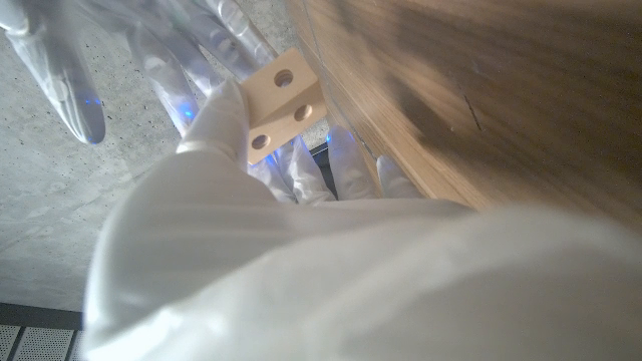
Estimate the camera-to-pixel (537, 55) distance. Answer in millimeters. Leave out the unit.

86

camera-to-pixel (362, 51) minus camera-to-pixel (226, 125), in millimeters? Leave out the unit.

156

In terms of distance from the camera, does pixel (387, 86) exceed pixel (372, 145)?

No

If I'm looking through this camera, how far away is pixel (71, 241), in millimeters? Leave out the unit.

808

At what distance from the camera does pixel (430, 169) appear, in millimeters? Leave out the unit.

211

